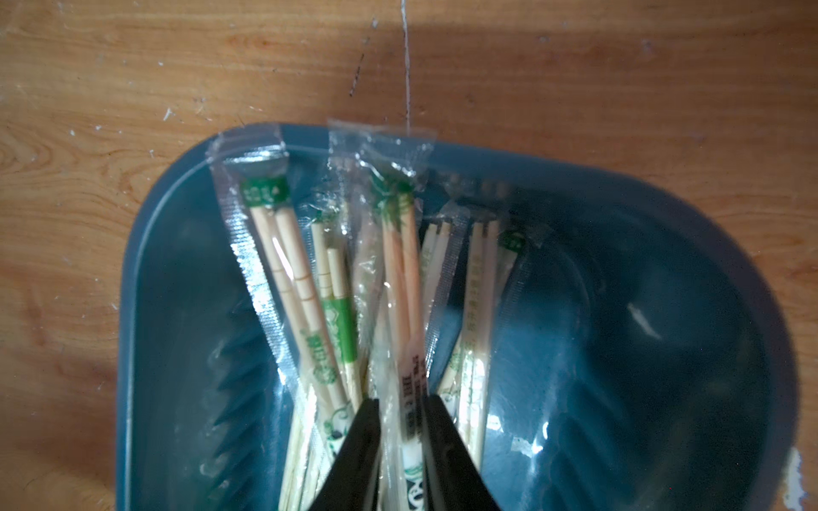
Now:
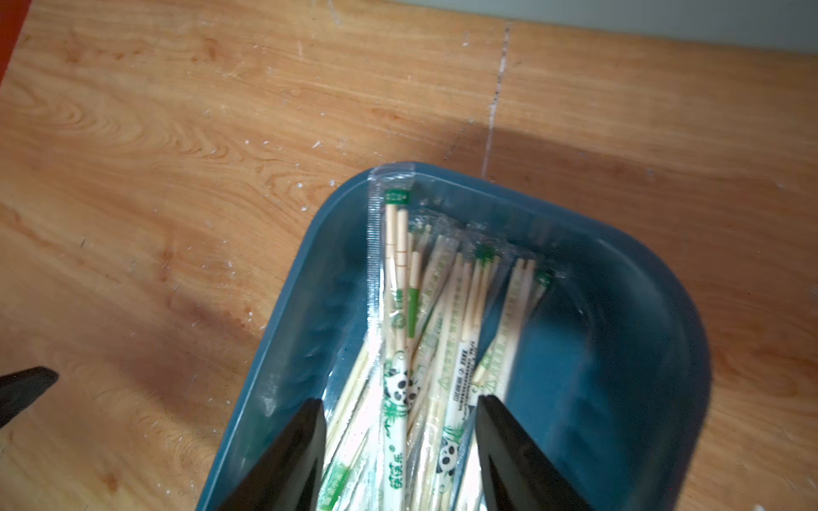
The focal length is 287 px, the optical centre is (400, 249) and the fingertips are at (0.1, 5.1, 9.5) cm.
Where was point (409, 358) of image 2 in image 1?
[356, 400]
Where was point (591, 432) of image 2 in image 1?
[591, 423]
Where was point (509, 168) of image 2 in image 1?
[442, 87]
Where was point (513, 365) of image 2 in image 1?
[486, 365]
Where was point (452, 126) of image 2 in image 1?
[350, 39]
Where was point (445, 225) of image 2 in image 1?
[364, 200]
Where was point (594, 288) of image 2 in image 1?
[582, 246]
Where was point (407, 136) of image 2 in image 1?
[289, 70]
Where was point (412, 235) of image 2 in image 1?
[321, 227]
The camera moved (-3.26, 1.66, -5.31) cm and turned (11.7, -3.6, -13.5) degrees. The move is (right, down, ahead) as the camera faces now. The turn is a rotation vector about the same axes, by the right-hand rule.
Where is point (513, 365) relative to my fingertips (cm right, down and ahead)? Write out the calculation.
Same point in image 1: (486, 365)
Lens distortion: small
Without the rotation = (486, 365) rotated by (-11.7, 3.6, 13.5) degrees = (476, 466)
Parallax in y = 466 - 365 = 101 px
Pixels from centre = 466 - 249 = 217 px
Depth = (focal length * move down - pixels from centre * move ahead) / parallax = (287 * 1.66 - 217 * (-5.31)) / 101 = (476.42 - (-1152.27)) / 101 = 1628.69 / 101 = 16.1 cm
Right of the camera ~ 6.3 cm
Down from the camera ~ 6.1 cm
Offset = (right, down, depth) - fingertips = (6.3, 6.1, 16.1) - (0.1, 5.1, 9.5) = (6.2, 1.0, 6.6) cm
Would the fingertips close on that exact spot? no
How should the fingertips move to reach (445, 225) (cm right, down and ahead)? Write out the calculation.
Same point in image 1: (364, 200)
Lens distortion: small
Without the rotation = (364, 200) rotated by (-11.7, 3.6, 13.5) degrees = (388, 254)
Parallax in x = 388 - 445 = -57 px
Pixels from centre = 388 - 400 = -12 px
Depth = (focal length * move right - pixels from centre * move ahead) / parallax = (287 * (-3.26) - (-12) * (-5.31)) / (-57) = (-935.62 - 63.72) / (-57) = -999.34 / (-57) = 17.5 cm
Right of the camera = (x - centre x) * depth / focal length = (445 - 400) * 17.5 / 287 = 2.7 cm
Down from the camera = (y - centre y) * depth / focal length = (225 - 249) * 17.5 / 287 = -1.5 cm
Offset = (right, down, depth) - fingertips = (2.7, -1.5, 17.5) - (0.1, 5.1, 9.5) = (2.6, -6.6, 8.0) cm
Would the fingertips close on that exact spot? no
